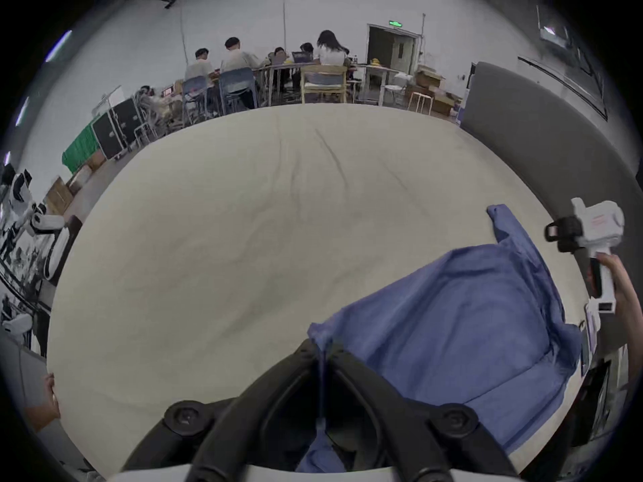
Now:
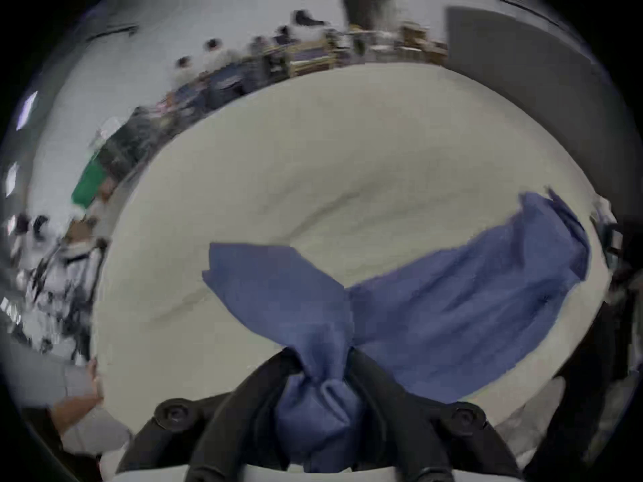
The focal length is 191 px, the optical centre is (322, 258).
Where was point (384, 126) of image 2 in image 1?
[403, 214]
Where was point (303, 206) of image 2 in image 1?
[286, 343]
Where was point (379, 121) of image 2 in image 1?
[397, 204]
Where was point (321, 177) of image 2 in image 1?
[314, 297]
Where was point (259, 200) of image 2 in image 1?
[231, 310]
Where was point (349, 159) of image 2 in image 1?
[354, 271]
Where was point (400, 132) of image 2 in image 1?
[421, 229]
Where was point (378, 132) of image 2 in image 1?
[395, 225]
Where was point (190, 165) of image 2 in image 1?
[163, 194]
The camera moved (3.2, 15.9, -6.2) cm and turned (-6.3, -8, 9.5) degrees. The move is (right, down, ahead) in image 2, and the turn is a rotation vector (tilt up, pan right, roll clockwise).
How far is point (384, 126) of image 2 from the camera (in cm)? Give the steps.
Match in image 1: (403, 214)
Lens distortion: too large to triangulate
Depth by eye: about 35.1 cm
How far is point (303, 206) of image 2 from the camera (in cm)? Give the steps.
Match in image 1: (286, 343)
Lens distortion: too large to triangulate
Depth by eye: about 28.3 cm
